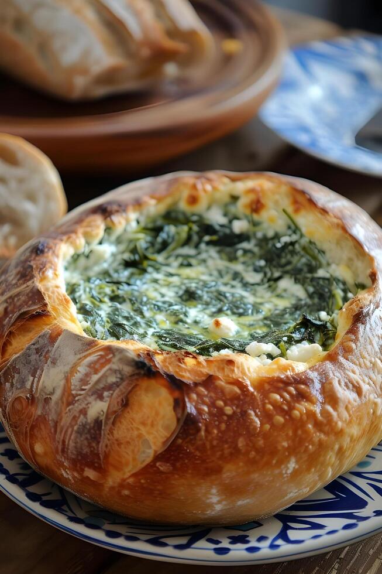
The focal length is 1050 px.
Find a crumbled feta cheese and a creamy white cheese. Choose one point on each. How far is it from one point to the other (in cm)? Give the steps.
Crumbled feta cheese: pixel (303, 351), depth ≈ 57.8 cm
Creamy white cheese: pixel (262, 349), depth ≈ 57.7 cm
Difference in the image plane ≈ 2.3 cm
Depth difference = 57.8 - 57.7 = 0.1 cm
Distance = sqrt(difference in the image plane^2 + depth difference^2) = sqrt(2.3^2 + 0.1^2) = 2.3 cm
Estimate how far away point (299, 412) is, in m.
0.54
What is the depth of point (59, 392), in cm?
55.1
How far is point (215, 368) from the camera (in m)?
0.55
